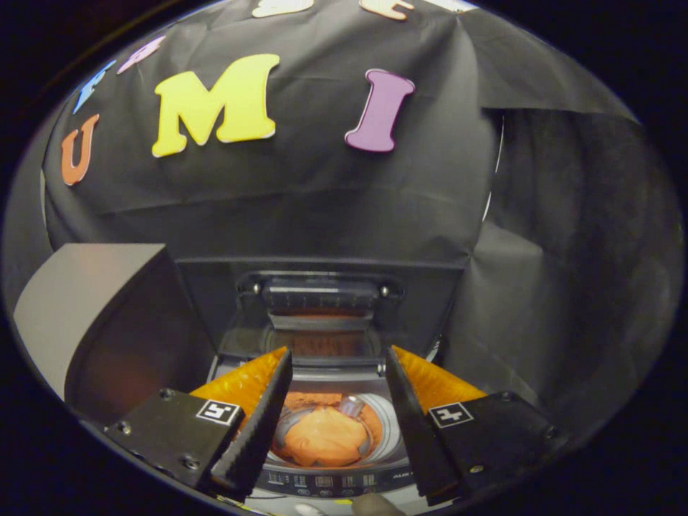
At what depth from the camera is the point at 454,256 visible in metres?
0.657

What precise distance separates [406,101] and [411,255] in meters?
0.541

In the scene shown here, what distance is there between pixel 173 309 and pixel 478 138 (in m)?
0.817

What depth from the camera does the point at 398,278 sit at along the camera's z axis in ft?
0.847

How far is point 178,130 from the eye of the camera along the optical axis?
38.6 cm

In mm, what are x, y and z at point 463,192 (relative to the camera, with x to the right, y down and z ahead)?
(338, -215, 569)

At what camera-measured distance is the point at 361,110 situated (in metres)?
0.477

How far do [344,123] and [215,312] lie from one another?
1.833ft

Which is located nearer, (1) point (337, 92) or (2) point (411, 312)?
(1) point (337, 92)

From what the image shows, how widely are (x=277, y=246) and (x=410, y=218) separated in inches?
16.48

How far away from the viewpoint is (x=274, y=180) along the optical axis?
56.5cm

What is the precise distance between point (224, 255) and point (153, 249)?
43.4 cm

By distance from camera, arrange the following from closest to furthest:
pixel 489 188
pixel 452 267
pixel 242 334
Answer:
pixel 242 334 → pixel 489 188 → pixel 452 267

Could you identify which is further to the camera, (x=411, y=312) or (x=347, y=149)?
(x=411, y=312)

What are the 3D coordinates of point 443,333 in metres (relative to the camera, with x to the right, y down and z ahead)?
(0.376, 0.328, 0.775)

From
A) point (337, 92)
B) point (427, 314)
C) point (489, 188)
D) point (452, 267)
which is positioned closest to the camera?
point (337, 92)

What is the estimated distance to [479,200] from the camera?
0.563 m

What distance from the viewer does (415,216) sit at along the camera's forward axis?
0.655 m

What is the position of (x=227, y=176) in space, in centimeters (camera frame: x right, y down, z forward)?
(-31.0, -24.9, 52.2)

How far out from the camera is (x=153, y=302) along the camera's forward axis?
0.738 feet

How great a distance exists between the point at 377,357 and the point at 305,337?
0.423 ft

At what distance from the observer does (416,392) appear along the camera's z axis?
86mm
